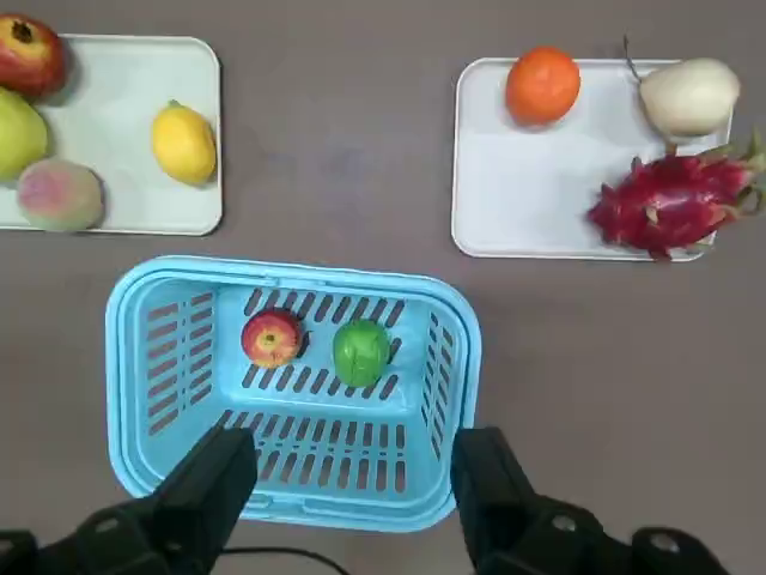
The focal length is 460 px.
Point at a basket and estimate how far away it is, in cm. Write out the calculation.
Location: (293, 508)
Edge pixels: (105, 377), (474, 410)
Size in the image = √((474 - 105)² + (410 - 377)²) = 370 px
Actual size ≈ 32.5 cm
Distance = focal length × actual size / size in the image = 460 × 32.5 / 370 = 40.4 cm
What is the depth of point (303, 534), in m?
0.616
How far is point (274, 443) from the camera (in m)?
0.512
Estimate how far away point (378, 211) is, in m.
0.547
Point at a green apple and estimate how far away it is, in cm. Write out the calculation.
Location: (360, 353)
Edge pixels: (363, 319), (363, 387)
Size in the image = 387 - 319 = 68 px
Actual size ≈ 7.5 cm
Distance = focal length × actual size / size in the image = 460 × 7.5 / 68 = 50.7 cm
